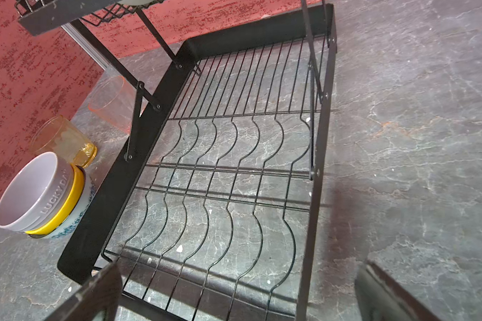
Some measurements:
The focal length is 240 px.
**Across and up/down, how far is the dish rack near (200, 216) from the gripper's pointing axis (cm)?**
Left: 4.4 cm and down: 14.4 cm

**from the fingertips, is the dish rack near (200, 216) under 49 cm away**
Yes

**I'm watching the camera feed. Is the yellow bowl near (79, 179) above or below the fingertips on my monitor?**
Above

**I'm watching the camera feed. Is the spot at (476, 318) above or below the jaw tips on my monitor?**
Below

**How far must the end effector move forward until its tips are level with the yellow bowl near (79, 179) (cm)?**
25.5 cm

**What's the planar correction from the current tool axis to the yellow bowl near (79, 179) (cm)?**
Left: 24.4 cm and down: 13.6 cm

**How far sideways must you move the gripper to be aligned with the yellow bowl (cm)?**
Left: 24.4 cm

